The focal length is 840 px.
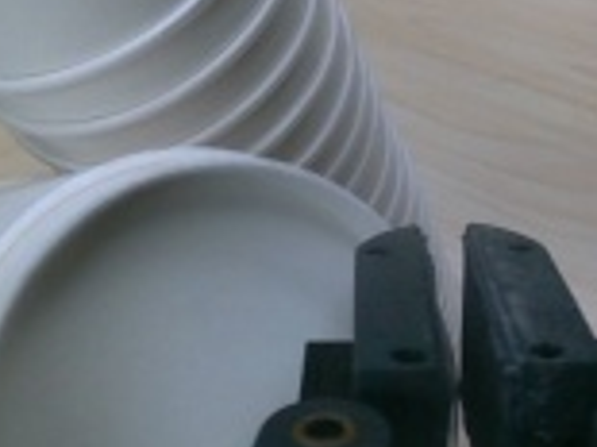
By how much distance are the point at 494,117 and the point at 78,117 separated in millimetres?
280

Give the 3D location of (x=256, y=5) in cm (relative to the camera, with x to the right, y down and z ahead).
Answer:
(-0.9, -4.6, 18.2)

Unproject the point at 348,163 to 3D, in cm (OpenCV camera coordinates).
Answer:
(1.4, -1.6, 23.2)

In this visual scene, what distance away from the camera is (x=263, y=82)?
193 millimetres

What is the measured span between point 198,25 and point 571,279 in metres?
0.248

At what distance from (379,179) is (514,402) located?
0.581 feet

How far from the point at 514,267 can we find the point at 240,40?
0.102 meters

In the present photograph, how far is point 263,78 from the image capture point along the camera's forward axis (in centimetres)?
19.3

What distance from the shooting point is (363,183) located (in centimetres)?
24.3

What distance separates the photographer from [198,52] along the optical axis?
0.178 m

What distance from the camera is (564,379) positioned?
76mm

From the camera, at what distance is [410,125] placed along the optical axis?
0.437 meters

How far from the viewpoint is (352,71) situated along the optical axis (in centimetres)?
22.4

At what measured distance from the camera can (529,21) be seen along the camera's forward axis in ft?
1.460

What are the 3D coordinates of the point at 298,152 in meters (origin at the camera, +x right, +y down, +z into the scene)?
(0.000, -0.018, 0.213)

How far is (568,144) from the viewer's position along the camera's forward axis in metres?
0.401

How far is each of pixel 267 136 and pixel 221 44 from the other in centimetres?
3.0
